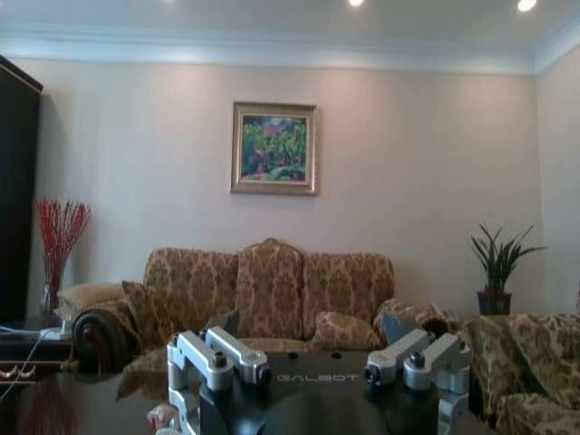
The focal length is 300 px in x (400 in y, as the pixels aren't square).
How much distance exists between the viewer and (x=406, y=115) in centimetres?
291.2

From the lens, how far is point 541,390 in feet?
4.507

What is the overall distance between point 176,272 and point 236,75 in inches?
60.12

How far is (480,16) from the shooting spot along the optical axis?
2717 millimetres

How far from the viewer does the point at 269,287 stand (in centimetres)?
240.8

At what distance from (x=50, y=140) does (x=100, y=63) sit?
0.726 metres

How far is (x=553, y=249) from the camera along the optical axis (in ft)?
8.919

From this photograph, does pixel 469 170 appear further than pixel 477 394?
Yes

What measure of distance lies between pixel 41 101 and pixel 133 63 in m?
0.918

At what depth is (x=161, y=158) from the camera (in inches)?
110.65

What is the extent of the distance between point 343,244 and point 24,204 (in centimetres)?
291.6

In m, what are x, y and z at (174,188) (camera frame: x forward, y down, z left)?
(2.792, -0.251, 1.116)

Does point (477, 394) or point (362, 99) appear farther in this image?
point (362, 99)

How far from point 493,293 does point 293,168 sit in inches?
76.30

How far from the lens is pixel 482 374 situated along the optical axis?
151.6 cm

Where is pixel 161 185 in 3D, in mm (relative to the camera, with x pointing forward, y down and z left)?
(2791, -271, 1236)

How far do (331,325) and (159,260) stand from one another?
1457 millimetres

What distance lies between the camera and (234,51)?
2.915 m

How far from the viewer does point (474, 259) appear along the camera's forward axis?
2.787 metres

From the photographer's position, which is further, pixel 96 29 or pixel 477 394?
pixel 96 29

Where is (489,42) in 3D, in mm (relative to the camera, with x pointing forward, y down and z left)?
(2930, -1363, -1982)
